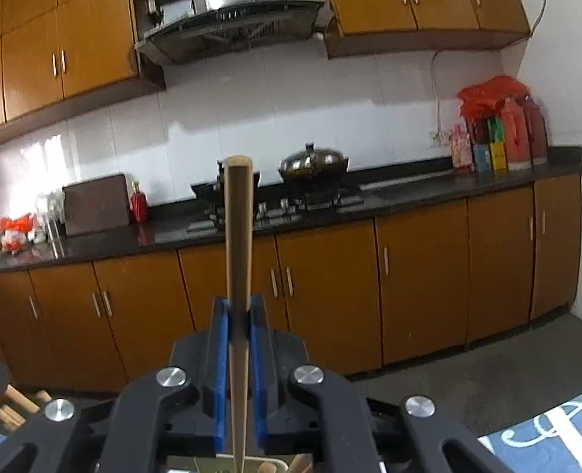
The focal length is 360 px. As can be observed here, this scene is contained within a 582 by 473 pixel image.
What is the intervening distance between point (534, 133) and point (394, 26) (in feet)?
2.906

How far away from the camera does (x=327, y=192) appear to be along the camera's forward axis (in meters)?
1.563

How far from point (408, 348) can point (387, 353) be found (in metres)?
0.094

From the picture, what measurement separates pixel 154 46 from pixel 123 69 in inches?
6.83

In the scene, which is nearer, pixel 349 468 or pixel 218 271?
pixel 349 468

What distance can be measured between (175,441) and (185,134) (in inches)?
73.31

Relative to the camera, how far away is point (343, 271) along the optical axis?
4.447 feet

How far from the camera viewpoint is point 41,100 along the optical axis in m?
1.331

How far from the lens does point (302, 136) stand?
1.787m

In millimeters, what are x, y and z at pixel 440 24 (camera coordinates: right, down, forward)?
(728, -950, 1359)

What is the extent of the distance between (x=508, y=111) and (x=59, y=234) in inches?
97.38

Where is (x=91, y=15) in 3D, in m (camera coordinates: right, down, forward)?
(-0.896, -1.033, 1.257)

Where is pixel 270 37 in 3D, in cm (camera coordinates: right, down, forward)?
(-7.4, -95.9, 155.9)

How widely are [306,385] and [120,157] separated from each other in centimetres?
197.7

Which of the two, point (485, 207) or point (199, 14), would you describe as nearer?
point (199, 14)

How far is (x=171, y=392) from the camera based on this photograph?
2.72 inches

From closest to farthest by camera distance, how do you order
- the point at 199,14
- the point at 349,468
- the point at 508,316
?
the point at 349,468
the point at 199,14
the point at 508,316

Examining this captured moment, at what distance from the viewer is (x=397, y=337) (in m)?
1.434

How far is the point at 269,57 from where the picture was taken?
1.701 m

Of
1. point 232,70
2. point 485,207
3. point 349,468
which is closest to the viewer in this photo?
point 349,468

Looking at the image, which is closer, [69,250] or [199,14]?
[199,14]

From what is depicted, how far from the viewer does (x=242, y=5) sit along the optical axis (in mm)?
1221

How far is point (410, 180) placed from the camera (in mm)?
1757
